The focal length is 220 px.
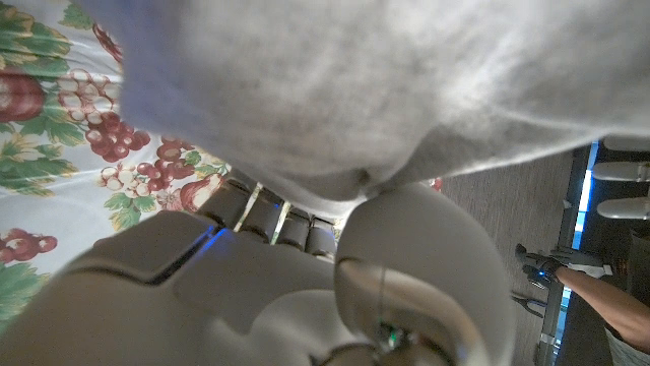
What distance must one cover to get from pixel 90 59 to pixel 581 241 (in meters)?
2.081

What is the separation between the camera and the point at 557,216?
54.66 inches

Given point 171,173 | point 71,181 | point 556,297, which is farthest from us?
point 556,297

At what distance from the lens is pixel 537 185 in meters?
1.437

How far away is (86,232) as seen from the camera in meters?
0.293

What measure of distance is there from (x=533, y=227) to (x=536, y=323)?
0.574 metres

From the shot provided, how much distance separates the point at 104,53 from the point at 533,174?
2.015 metres

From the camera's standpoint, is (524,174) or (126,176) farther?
(524,174)

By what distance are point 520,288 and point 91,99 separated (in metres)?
2.173

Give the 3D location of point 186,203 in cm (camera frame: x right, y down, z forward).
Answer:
(-22.1, 2.3, 37.1)

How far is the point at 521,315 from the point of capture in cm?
149.8

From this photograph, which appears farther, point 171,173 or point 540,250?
point 540,250

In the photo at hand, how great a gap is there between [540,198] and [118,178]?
6.624 ft

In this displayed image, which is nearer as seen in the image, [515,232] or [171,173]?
[171,173]

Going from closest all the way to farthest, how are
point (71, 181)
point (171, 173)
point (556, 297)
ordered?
point (71, 181)
point (171, 173)
point (556, 297)

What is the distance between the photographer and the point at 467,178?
65.66 inches

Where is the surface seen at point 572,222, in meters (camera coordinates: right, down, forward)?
(1.474, 0.181, 1.317)

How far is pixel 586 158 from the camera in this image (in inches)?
50.70

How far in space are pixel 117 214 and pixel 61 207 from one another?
0.053m

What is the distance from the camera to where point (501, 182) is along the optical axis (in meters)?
1.549

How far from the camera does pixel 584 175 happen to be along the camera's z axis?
1290 millimetres

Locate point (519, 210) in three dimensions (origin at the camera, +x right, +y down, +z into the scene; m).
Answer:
(1.328, 0.137, 1.501)

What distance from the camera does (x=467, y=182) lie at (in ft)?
5.476
